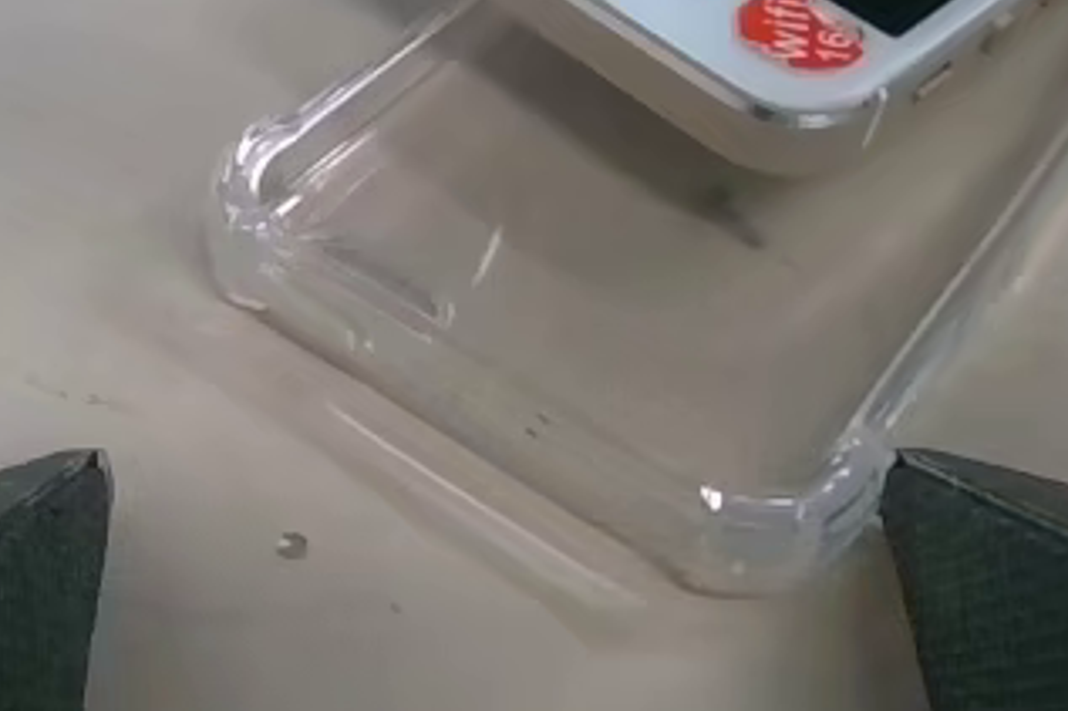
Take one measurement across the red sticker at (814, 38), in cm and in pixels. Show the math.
True size ≈ 1.1 cm
Endpoints: (743, 3), (855, 59)
Size in the image = √((855 - 743)² + (59 - 3)²) = 125 px
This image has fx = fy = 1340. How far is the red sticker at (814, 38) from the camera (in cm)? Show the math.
Depth = focal length × true size / size in the image = 1340 × 1.1 / 125 = 11.8 cm
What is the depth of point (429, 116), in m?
0.130
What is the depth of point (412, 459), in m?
0.108
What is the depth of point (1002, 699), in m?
0.085
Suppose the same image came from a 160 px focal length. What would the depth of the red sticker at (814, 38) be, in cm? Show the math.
Depth = focal length × true size / size in the image = 160 × 1.1 / 125 = 1.4 cm
